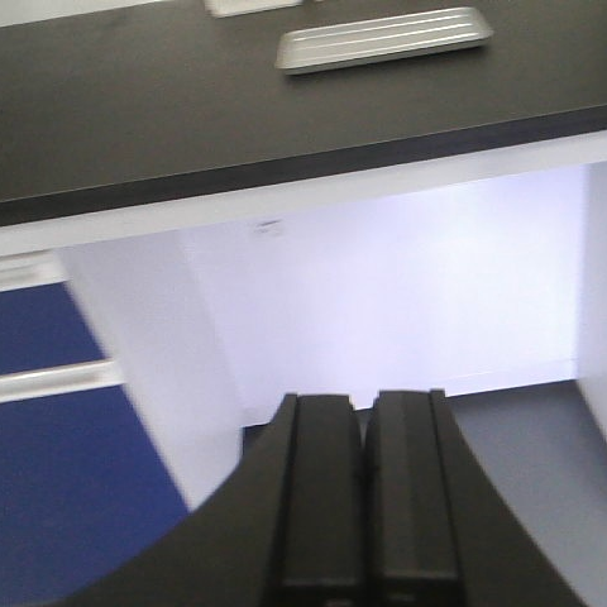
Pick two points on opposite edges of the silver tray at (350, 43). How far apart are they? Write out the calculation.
True size ≈ 25.6 cm
Edges: (277, 55), (486, 23)
Apparent size = √((486 − 277)² + (55 − 23)²) = 211 px
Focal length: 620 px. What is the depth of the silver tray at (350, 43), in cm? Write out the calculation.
Depth = focal length × true size / apparent size = 620 × 25.6 / 211 = 75.2 cm
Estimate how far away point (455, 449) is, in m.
0.097
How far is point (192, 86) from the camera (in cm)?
72.2
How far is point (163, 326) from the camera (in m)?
0.863
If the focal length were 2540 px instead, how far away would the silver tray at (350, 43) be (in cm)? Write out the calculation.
Depth = focal length × true size / apparent size = 2540 × 25.6 / 211 = 308.2 cm
